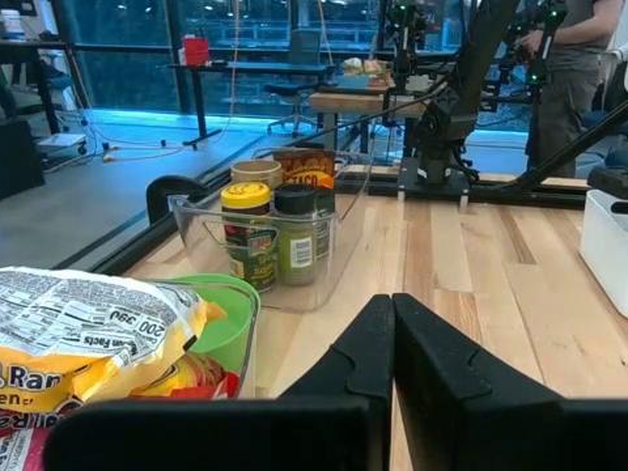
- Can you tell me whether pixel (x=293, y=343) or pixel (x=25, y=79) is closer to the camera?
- Pixel (x=293, y=343).
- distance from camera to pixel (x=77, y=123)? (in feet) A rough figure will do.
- Roughly 15 feet.
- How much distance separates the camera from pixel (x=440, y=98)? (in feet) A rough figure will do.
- Roughly 2 feet.
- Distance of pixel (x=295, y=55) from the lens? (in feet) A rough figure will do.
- Roughly 14 feet.
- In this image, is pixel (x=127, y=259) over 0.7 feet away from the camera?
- Yes.
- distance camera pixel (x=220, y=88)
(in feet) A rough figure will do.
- Roughly 16 feet.
